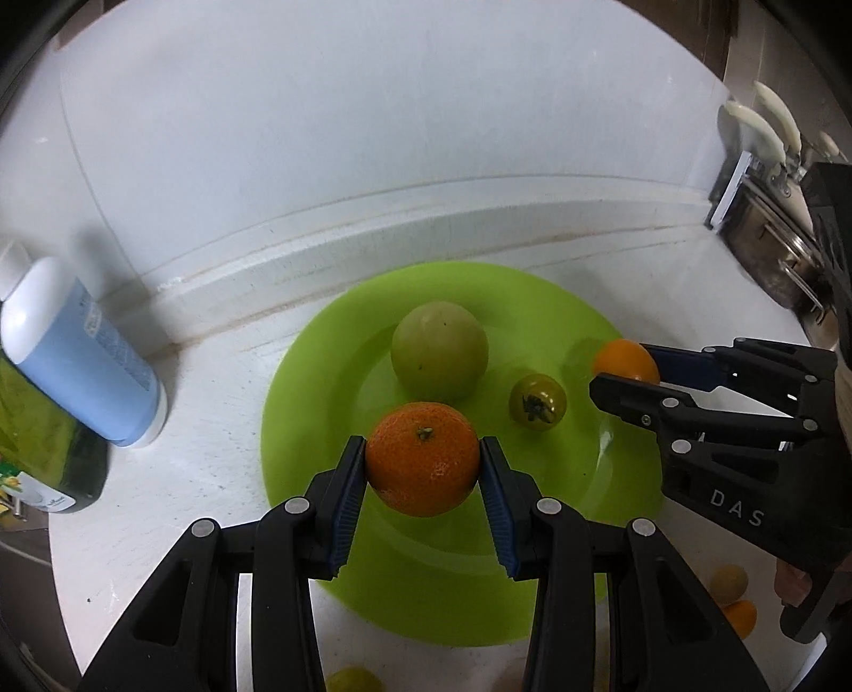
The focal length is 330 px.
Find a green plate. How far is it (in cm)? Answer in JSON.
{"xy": [430, 580], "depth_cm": 11.8}
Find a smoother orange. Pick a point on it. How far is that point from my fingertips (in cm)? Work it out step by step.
Where the fingertips would meet: at (421, 446), depth ≈ 13.1 cm
Smoother orange: at (421, 455), depth ≈ 9.8 cm
Ahead = object depth - fingertip depth = 9.8 - 13.1 = -3.3 cm
Right of the fingertips ≈ 0.0 cm
Down from the fingertips ≈ -0.6 cm
Total distance = √(ahead² + right² + down²) = √((-3.3)² + 0.0² + (-0.6)²) = 3.4 cm
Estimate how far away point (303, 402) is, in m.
0.161
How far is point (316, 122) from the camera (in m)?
0.143
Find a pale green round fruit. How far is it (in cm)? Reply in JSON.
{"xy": [439, 347], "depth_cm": 15.0}
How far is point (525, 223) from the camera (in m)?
0.249
